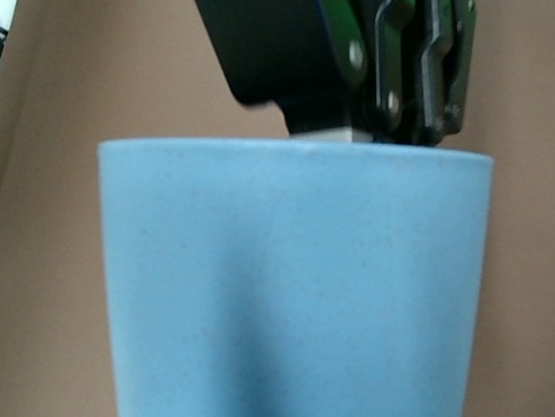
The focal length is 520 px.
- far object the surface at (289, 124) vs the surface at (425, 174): The surface at (289, 124)
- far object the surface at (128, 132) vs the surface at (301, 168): The surface at (128, 132)
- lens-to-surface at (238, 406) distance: 4 inches
